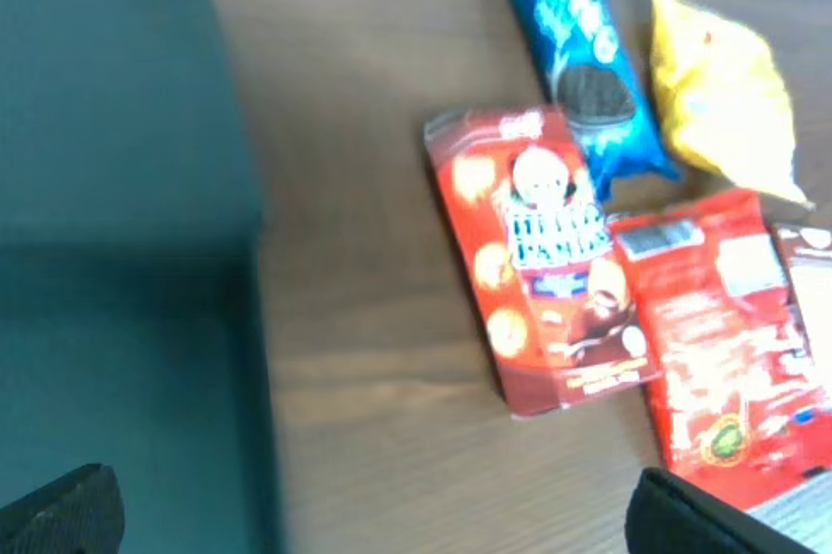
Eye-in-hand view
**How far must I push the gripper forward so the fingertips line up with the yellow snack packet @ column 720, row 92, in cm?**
29.0 cm

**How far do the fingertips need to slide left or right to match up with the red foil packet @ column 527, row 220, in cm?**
7.4 cm to the right

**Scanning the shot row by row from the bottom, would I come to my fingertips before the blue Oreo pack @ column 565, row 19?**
yes

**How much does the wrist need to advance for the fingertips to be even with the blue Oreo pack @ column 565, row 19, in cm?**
28.2 cm

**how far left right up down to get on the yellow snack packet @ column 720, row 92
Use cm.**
21.6 cm to the right and 3.9 cm up

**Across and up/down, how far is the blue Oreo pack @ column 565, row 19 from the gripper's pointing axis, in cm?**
11.1 cm to the right and 7.8 cm up

